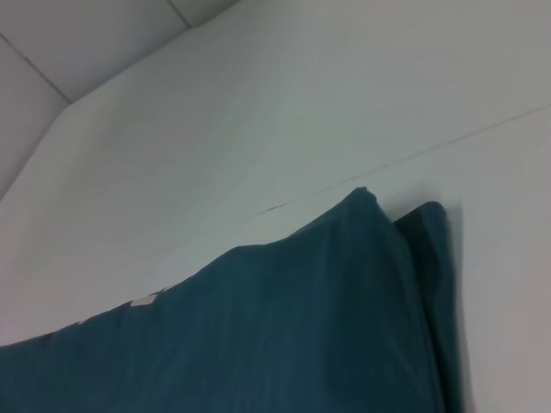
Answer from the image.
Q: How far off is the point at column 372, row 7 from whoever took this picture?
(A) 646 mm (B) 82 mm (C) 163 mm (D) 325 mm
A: A
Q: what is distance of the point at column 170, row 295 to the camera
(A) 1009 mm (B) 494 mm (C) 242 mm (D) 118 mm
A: B
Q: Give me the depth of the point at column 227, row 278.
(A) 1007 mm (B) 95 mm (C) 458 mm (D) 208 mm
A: C
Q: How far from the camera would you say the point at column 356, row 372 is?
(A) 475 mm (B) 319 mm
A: B
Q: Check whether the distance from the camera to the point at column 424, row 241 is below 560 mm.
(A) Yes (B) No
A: A
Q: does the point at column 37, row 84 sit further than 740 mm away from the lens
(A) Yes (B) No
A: A
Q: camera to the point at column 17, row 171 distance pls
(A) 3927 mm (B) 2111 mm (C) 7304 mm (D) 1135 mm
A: D
